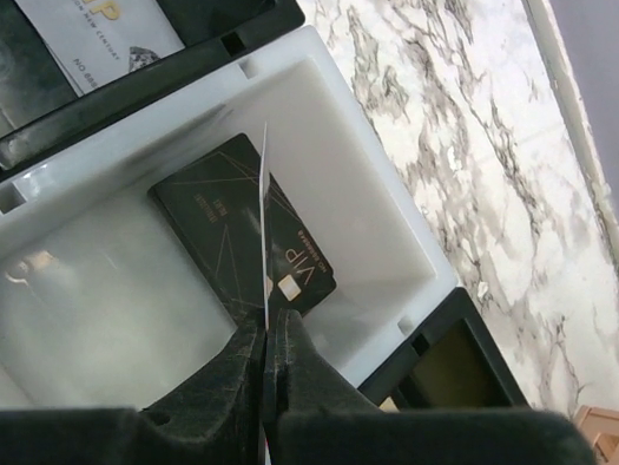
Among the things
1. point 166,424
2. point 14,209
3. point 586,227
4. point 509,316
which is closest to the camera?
point 166,424

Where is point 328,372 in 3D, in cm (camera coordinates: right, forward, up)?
(0.3, 9.4, -2.6)

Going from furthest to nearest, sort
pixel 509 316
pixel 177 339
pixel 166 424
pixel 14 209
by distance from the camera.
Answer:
pixel 509 316
pixel 177 339
pixel 14 209
pixel 166 424

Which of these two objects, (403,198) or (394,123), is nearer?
(403,198)

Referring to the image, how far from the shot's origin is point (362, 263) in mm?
235

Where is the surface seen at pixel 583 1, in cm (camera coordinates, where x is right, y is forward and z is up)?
(20.7, 39.8, 17.5)

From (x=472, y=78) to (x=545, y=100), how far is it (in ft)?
0.250

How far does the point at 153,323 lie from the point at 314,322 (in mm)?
72

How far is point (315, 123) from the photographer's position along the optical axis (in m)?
0.211

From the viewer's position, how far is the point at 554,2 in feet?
1.360

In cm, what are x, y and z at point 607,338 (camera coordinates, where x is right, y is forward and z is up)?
(22.8, 39.1, -8.1)

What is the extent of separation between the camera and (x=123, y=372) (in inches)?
8.47

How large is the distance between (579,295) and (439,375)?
18.7 cm

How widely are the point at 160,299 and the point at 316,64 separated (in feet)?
0.396

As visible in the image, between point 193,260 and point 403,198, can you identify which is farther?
point 193,260

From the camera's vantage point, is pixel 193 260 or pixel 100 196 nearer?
pixel 100 196

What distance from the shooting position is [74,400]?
0.666 ft

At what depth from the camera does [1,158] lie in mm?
138

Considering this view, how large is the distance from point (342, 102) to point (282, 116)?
0.100 ft

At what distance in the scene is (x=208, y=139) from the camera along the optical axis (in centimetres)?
23.8

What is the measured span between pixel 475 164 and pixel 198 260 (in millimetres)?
205

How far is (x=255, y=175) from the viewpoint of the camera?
24.7 centimetres

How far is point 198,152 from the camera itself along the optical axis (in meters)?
0.239
